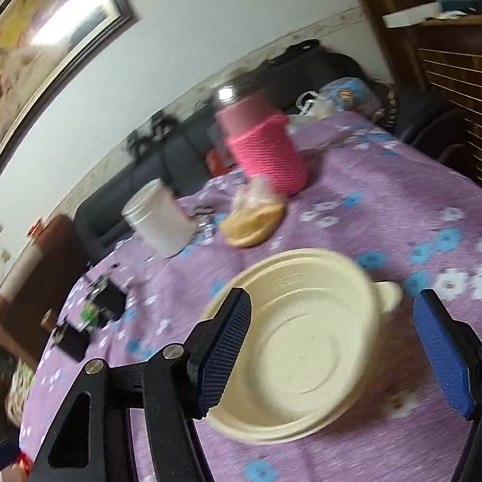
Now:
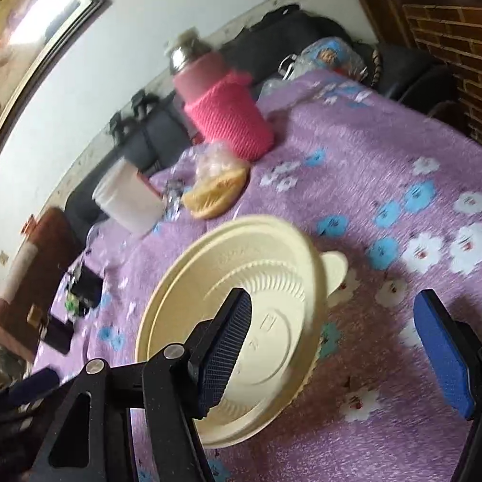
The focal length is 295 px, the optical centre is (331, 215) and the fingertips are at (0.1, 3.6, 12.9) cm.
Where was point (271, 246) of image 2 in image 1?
[322, 276]
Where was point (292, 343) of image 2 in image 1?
[343, 358]
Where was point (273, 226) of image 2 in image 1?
[328, 258]
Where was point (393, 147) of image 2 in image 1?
[426, 196]
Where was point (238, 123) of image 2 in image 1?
[279, 161]
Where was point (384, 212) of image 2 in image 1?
[419, 251]
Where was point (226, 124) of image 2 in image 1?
[268, 161]
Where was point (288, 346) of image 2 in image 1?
[338, 360]
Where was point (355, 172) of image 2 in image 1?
[393, 216]
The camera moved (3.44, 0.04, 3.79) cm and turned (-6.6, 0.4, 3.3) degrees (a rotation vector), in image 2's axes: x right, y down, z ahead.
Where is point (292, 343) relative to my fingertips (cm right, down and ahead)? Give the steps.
Same point in image 1: (343, 358)
Lens distortion: too large to triangulate
Depth by eye ≈ 16.8 cm
Right of the camera ≈ -2.4 cm
Down from the camera ≈ 7.9 cm
From the fingertips = (right, down, depth) - fingertips = (-2.4, 7.9, 16.8) - (0.1, 3.6, 12.9) = (-2.5, 4.3, 3.9) cm
Would the fingertips close on that exact spot? no
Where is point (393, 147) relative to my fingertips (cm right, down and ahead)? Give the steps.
Same point in image 1: (426, 196)
Lens distortion: small
With the camera's turn undone = (426, 196) rotated by (6.6, -0.4, -3.3) degrees = (423, 156)
Disparity in x = 423 - 393 = 30 px
Pixels from centre = 423 - 331 = 92 px
Depth = (focal length × move right - pixels from centre × move ahead) / disparity = (295 × 3.44 - 92 × 3.79) / 30 = (1014.8 - 348.68) / 30 = 666.12 / 30 = 22.2 cm
Right of the camera ≈ 4.8 cm
Down from the camera ≈ -5.2 cm
From the fingertips = (right, down, depth) - fingertips = (4.8, -5.2, 22.2) - (0.1, 3.6, 12.9) = (4.7, -8.8, 9.3) cm
Would the fingertips close on that exact spot? no
